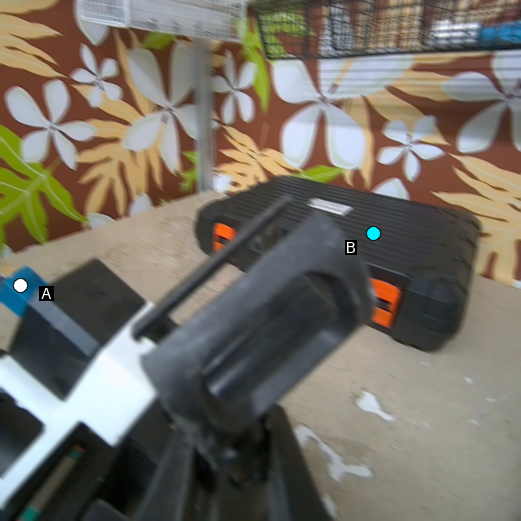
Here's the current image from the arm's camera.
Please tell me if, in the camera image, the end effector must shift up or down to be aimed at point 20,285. up
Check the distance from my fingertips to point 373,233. 365 millimeters
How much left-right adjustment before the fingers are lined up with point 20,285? 70 millimeters to the left
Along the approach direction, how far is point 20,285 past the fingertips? 21 millimeters
